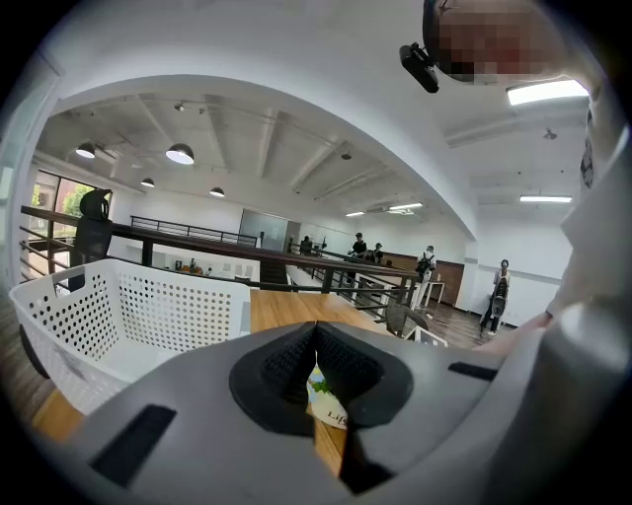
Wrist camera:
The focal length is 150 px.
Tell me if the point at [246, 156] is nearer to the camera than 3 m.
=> No
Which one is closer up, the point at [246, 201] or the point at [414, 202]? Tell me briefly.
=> Closer: the point at [414, 202]
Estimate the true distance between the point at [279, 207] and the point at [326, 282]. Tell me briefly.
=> ~5.68 m
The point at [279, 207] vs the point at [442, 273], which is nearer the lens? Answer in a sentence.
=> The point at [442, 273] is closer to the camera.
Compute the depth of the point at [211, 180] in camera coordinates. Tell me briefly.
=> 5.02 m, roughly.
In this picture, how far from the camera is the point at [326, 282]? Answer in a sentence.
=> It's roughly 1.13 m from the lens.
